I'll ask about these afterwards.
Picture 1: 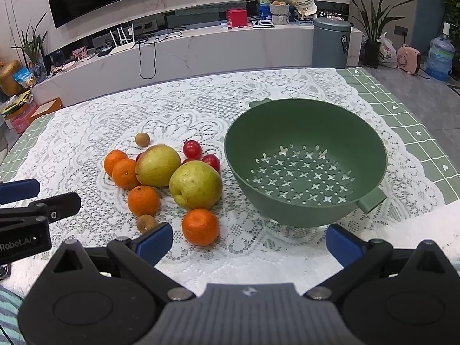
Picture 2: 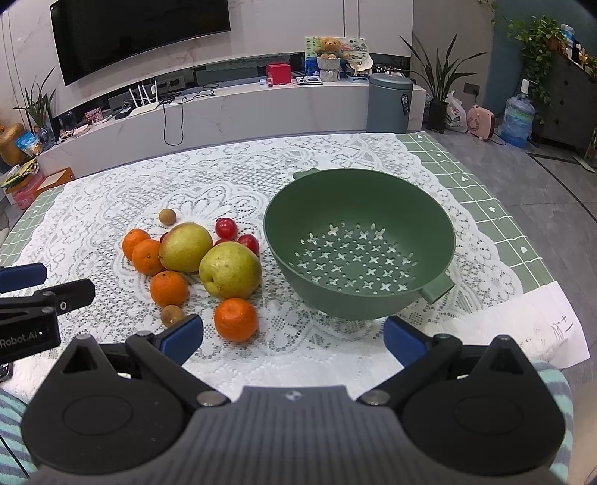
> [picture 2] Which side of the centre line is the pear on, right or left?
left
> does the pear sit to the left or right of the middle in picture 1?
left
